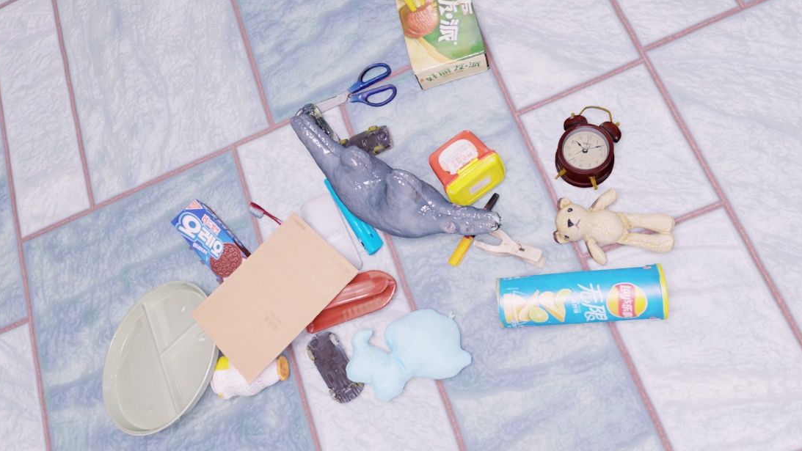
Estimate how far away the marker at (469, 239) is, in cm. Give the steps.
Edge pixels: (495, 193), (452, 265)
Real size parallel to the image plane ≈ 12.2 cm
Size in the image = √((495 - 452)² + (265 - 193)²) = 84 px
Focal length ≈ 670 px
Distance from the camera = focal length × real size / size in the image = 670 × 12.2 / 84 = 97.3 cm
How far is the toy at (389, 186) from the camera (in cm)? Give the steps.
Edge pixels: (290, 121), (498, 228)
Real size parallel to the image plane ≈ 33.2 cm
Size in the image = √((498 - 290)² + (228 - 121)²) = 234 px
Distance from the camera = focal length × real size / size in the image = 670 × 33.2 / 234 = 95.1 cm
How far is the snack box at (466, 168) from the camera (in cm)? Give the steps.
Edge pixels: (445, 193), (498, 154)
Real size parallel to the image plane ≈ 9.4 cm
Size in the image = √((498 - 445)² + (193 - 154)²) = 66 px
Distance from the camera = focal length × real size / size in the image = 670 × 9.4 / 66 = 95.4 cm
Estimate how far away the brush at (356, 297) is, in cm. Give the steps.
Edge pixels: (306, 327), (394, 295)
Real size parallel to the image plane ≈ 13.5 cm
Size in the image = √((394 - 306)² + (327 - 295)²) = 94 px
Distance from the camera = focal length × real size / size in the image = 670 × 13.5 / 94 = 96.2 cm
